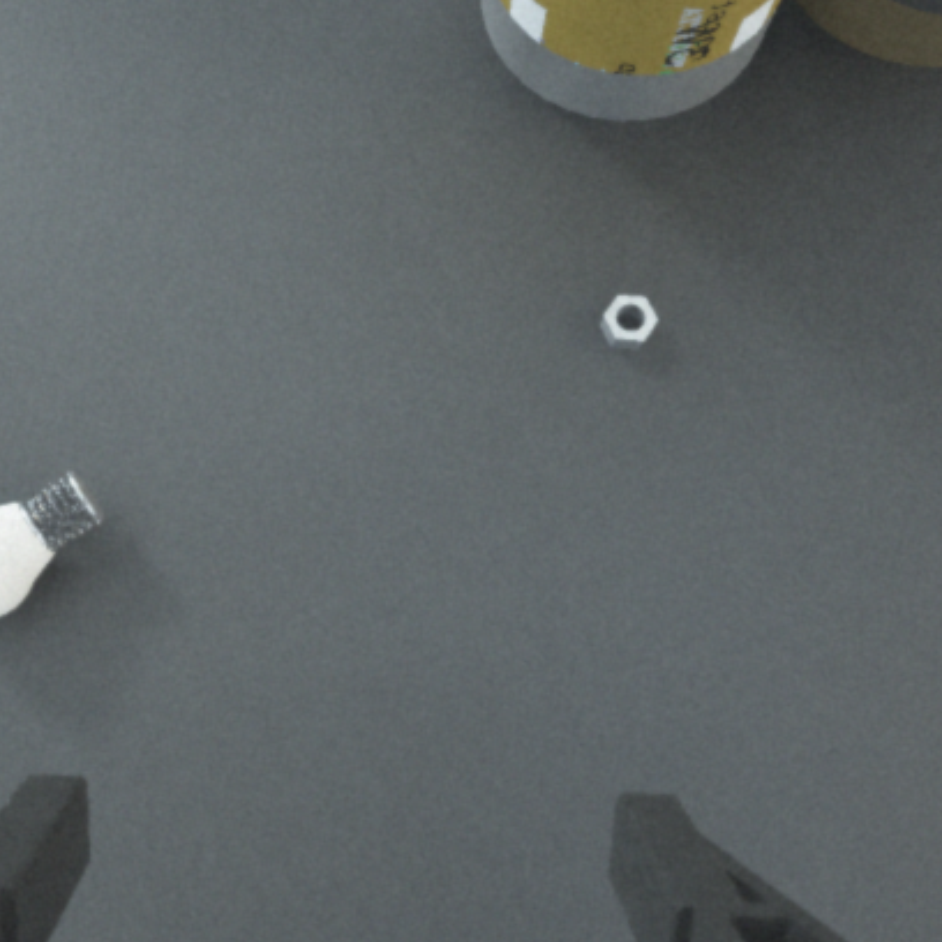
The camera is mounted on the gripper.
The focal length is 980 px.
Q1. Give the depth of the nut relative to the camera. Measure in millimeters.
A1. The z-distance from the camera to the nut is 206 millimetres.

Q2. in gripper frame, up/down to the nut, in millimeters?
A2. To line the gripper up with the nut in its own frame, it must move 67 millimetres up.

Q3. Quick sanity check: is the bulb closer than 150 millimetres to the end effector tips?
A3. Yes

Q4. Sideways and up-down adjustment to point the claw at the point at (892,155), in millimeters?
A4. To face the point at (892,155) head-on, the hand should translate 117 millimetres to the right and 100 millimetres up.

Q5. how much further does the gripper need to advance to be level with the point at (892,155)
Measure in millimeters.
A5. Moving straight along its axis, the tool tip reaches the level of the point at (892,155) after 111 millimetres.

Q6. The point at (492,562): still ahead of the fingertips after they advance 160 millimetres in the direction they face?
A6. No

